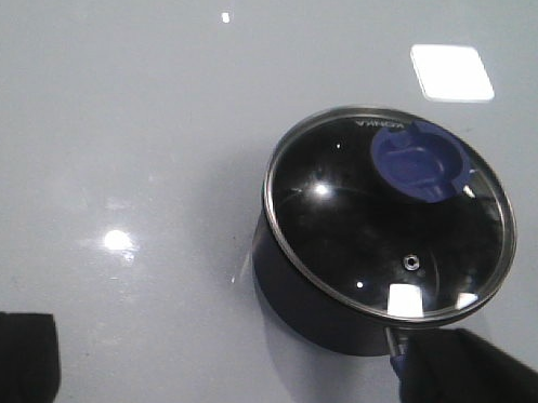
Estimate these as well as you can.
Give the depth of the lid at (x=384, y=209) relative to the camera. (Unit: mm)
346 millimetres
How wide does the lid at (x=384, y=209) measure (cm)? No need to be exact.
17 centimetres
